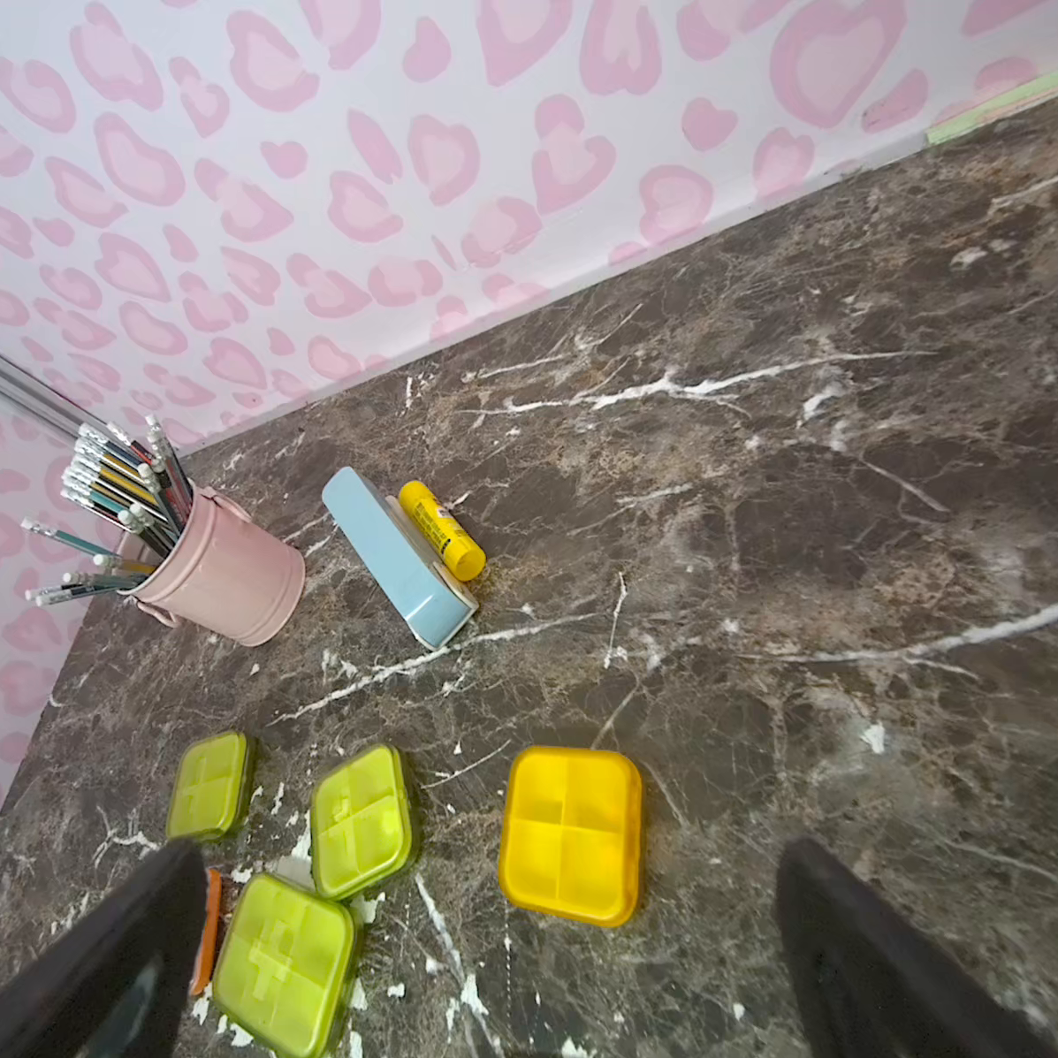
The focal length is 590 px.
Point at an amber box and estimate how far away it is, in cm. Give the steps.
Position in the image: (569, 834)
Edges: (502, 831), (642, 842)
Size in the image = √((642 - 502)² + (842 - 831)²) = 140 px
Actual size ≈ 7.1 cm
Depth = focal length · actual size / size in the image = 590 · 7.1 / 140 = 29.9 cm
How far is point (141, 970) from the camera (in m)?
0.079
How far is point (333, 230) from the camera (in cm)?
53.1
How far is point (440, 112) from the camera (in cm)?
44.0
